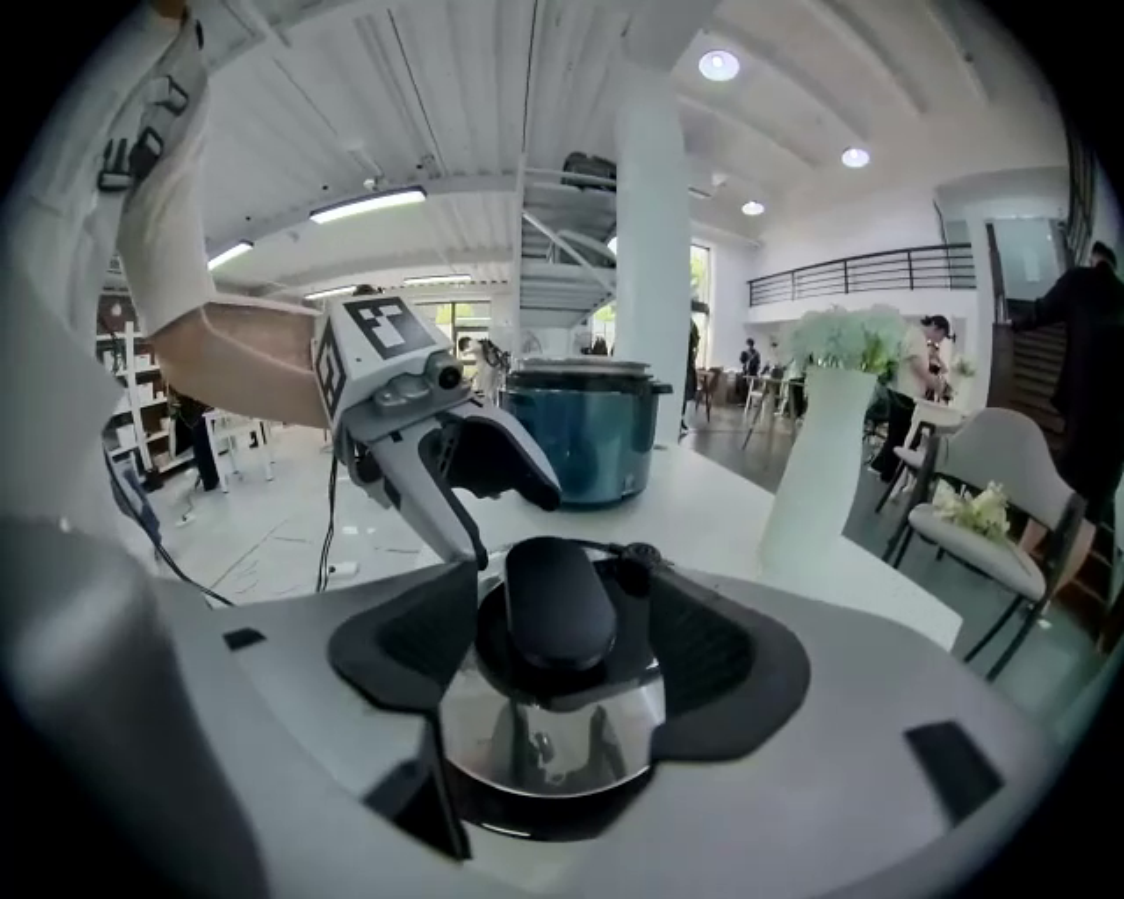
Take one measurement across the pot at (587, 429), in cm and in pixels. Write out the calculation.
Actual span ≈ 19.8 cm
Edges: (570, 507), (592, 357)
Span in the image = √((592 − 570)² + (507 − 357)²) = 152 px
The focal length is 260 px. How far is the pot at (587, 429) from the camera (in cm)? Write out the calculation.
Depth = focal length × actual span ÷ span in the image = 260 × 19.8 ÷ 152 = 33.9 cm
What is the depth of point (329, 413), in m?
0.150
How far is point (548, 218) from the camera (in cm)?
126.3
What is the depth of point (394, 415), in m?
0.151
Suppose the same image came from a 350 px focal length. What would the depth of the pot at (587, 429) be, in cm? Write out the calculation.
Depth = focal length × actual span ÷ span in the image = 350 × 19.8 ÷ 152 = 45.6 cm
